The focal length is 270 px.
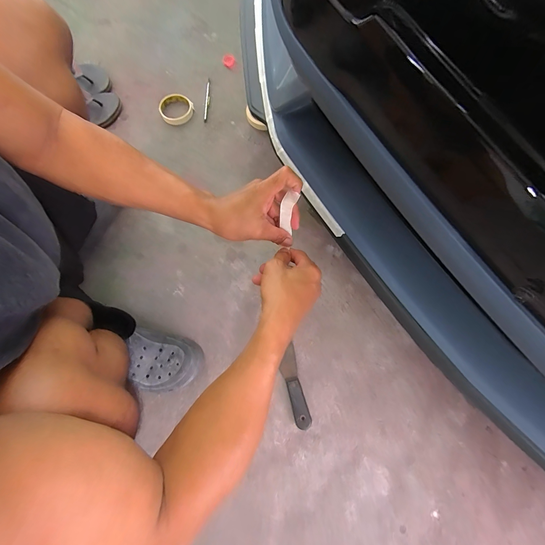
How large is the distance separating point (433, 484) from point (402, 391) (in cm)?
17.8

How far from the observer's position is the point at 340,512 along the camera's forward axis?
0.53m

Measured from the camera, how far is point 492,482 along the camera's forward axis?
1.802 feet

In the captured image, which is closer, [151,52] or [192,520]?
[192,520]

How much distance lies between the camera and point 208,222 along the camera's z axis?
1.222ft

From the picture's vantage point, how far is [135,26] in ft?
2.76

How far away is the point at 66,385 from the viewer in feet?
0.71

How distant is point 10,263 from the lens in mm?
230

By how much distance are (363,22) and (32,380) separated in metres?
0.38

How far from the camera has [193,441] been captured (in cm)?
25.4

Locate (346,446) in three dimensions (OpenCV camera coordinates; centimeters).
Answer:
(15.0, 35.4, 55.8)

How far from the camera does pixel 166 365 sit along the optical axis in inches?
21.42

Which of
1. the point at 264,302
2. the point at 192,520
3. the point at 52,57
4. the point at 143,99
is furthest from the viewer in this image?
the point at 143,99

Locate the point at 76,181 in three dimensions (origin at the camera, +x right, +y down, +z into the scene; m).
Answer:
(-0.236, -0.109, 0.329)

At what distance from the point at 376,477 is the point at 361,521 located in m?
0.08

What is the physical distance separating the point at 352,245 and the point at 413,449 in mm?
448

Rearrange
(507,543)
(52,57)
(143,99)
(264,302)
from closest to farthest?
(264,302) < (52,57) < (507,543) < (143,99)

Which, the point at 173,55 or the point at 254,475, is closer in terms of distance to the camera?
the point at 254,475

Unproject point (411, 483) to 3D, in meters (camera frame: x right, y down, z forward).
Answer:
(0.277, 0.420, 0.544)

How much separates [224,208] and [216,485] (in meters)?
0.30

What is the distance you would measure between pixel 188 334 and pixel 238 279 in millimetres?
166

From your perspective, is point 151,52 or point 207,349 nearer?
point 207,349

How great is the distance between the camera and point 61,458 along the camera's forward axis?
17.0cm
